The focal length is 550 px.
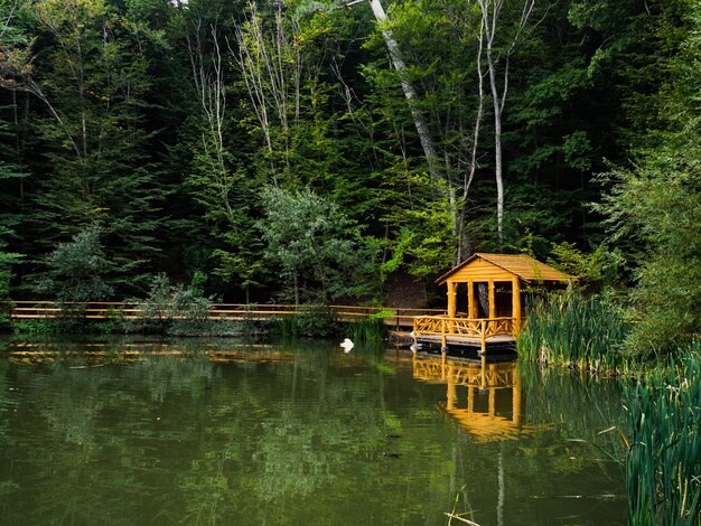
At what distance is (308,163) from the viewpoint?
24.3 meters

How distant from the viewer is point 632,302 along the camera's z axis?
10.7 meters

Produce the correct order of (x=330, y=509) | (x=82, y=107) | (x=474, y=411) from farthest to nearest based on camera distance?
(x=82, y=107) → (x=474, y=411) → (x=330, y=509)

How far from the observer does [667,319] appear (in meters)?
8.16

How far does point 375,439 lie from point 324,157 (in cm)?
2068

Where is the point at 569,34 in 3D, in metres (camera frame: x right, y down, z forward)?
(9.36, -9.79, 23.33)

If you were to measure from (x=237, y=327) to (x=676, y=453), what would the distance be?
18.9 m

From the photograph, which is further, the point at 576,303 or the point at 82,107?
the point at 82,107

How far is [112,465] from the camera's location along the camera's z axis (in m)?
5.60

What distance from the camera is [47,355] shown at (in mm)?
14391

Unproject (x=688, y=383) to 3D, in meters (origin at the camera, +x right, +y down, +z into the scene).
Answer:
(2.66, 0.95, 4.30)

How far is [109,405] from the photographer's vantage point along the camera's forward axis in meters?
8.51

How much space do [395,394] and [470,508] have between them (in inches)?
203

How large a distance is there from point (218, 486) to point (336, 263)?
17622mm

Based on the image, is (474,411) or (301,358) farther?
(301,358)

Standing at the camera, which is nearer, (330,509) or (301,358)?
(330,509)

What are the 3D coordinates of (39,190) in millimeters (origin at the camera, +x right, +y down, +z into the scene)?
(-14267, -3316, 25062)

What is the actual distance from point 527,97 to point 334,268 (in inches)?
395

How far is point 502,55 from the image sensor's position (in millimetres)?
20969

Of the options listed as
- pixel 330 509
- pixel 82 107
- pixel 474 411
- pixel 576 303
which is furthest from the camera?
pixel 82 107

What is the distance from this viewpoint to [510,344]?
15.9 m

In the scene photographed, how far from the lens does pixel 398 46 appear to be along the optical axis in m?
22.7

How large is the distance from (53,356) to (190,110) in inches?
691
